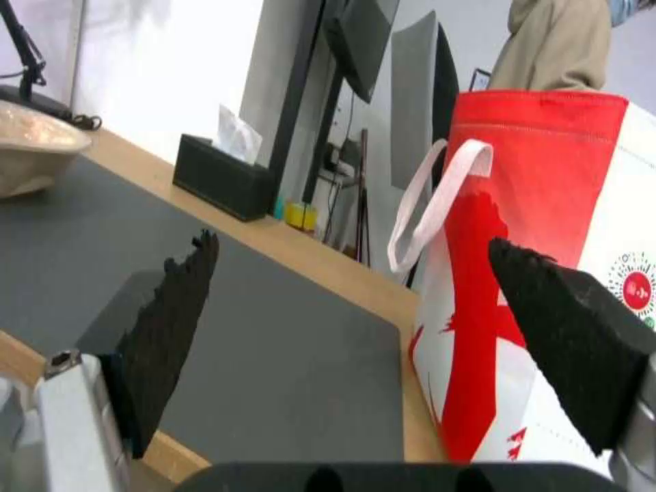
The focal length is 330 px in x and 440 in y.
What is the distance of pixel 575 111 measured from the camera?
0.25 m

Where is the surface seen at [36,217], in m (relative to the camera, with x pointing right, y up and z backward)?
(-0.392, 0.031, -0.456)

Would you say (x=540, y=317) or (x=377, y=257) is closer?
(x=540, y=317)

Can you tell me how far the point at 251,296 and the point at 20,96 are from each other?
2.811ft

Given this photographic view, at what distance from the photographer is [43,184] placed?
1.650 ft

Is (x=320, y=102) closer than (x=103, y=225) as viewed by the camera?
No

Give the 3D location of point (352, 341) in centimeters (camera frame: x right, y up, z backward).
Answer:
(3.9, -10.8, -51.9)

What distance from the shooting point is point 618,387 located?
0.255 feet

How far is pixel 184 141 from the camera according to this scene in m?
0.80

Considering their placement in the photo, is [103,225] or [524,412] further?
[103,225]

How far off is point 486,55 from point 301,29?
2170mm

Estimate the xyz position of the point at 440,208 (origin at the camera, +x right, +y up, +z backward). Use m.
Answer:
(0.109, 0.028, -0.322)

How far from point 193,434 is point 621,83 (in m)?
3.42

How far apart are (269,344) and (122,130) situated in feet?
3.01

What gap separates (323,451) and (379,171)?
2.74m

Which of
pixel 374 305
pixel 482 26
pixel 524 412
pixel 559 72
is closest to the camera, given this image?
pixel 524 412

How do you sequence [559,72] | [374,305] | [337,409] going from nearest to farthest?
1. [337,409]
2. [374,305]
3. [559,72]

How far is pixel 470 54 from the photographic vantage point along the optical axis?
8.681 feet

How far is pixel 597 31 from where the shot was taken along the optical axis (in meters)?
0.92

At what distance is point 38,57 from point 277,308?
92.6cm

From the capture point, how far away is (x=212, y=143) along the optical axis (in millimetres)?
854

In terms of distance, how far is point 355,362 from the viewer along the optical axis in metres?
0.48

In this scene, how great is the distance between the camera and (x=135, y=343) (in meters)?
0.09
